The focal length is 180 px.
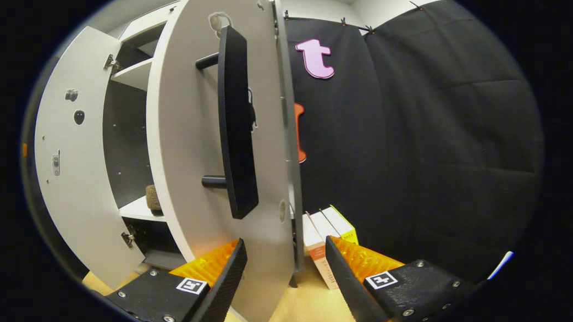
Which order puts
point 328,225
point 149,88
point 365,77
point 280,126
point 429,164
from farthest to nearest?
1. point 365,77
2. point 429,164
3. point 328,225
4. point 280,126
5. point 149,88

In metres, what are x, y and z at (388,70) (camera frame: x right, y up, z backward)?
(0.629, 0.620, -0.798)

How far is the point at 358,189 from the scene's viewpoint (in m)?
0.89

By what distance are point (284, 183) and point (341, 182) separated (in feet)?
2.10

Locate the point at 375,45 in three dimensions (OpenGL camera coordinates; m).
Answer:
(0.615, 0.872, -0.821)

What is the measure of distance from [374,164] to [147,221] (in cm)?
109.5

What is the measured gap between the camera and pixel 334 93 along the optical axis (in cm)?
83.5

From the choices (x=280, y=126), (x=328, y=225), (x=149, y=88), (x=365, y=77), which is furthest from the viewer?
(x=365, y=77)

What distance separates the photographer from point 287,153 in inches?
12.71

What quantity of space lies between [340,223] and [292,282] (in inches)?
10.87

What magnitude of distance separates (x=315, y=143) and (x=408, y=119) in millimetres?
544

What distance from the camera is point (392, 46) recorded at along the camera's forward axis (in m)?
0.71

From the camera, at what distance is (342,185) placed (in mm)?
877

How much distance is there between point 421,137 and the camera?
687 millimetres

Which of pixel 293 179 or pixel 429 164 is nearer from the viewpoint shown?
pixel 293 179

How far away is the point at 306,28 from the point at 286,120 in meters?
0.97

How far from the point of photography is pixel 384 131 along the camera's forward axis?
882 mm

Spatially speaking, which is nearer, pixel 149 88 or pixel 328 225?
pixel 149 88

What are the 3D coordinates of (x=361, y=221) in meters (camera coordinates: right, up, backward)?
(0.439, -0.402, -0.903)

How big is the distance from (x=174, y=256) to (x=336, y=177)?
2.656 feet

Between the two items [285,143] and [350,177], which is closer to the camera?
[285,143]

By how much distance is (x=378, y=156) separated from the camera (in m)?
0.89

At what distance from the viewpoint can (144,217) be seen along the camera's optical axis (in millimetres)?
310
